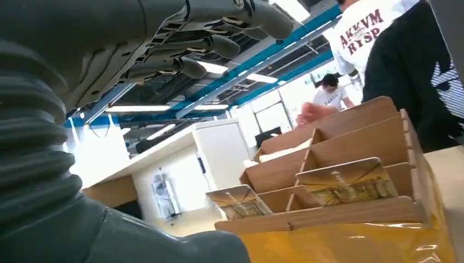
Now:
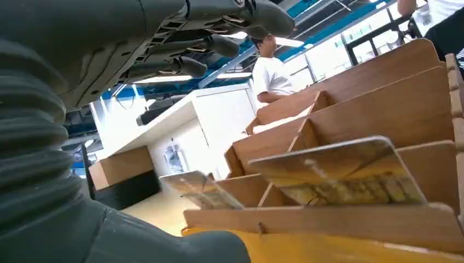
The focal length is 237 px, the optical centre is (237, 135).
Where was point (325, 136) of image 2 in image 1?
[324, 162]
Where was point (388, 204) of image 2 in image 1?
[377, 198]
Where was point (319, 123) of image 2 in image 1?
[318, 152]
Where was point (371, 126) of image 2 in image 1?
[356, 155]
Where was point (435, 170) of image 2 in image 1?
[400, 180]
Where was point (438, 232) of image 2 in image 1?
[404, 211]
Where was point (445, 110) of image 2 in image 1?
[403, 144]
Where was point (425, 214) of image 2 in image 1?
[397, 202]
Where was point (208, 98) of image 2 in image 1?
[207, 130]
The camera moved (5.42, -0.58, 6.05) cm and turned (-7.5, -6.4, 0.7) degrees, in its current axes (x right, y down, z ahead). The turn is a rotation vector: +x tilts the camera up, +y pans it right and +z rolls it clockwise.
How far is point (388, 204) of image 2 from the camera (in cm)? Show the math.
In image 1: (377, 198)
Lens distortion: small
With the camera's turn undone = (377, 198) rotated by (7.5, 6.4, -0.7) degrees = (412, 167)
Parallax in y = 167 - 204 = -37 px
Pixels from centre = 167 - 135 = 32 px
Depth = (focal length * move down - pixels from centre * move ahead) / parallax = (237 * (-0.58) - 32 * 6.05) / (-37) = (-137.46 - 193.6) / (-37) = -331.06 / (-37) = 8.9 cm
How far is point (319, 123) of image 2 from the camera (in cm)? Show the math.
In image 1: (318, 152)
Lens distortion: small
With the camera's turn undone = (318, 152) rotated by (7.5, 6.4, -0.7) degrees = (349, 120)
Parallax in x = 349 - 319 = 30 px
Pixels from centre = 349 - 237 = 112 px
Depth = (focal length * move right - pixels from centre * move ahead) / parallax = (237 * 5.42 - 112 * 6.05) / 30 = (1284.54 - 677.6) / 30 = 606.94 / 30 = 20.2 cm
